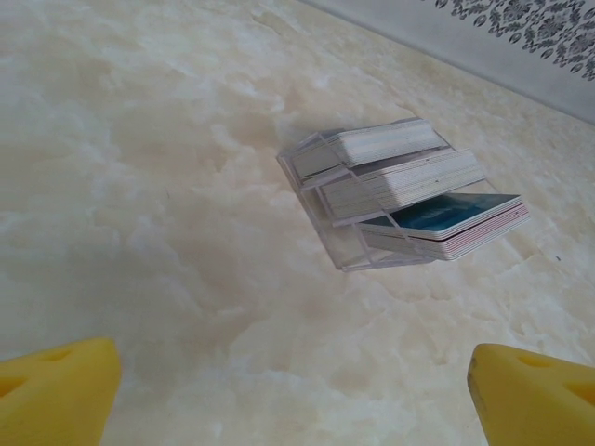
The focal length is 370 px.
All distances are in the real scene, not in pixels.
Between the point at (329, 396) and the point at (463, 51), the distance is 46.7cm.
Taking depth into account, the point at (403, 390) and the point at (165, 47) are 28.7cm apart.
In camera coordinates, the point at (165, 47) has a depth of 27.2cm.
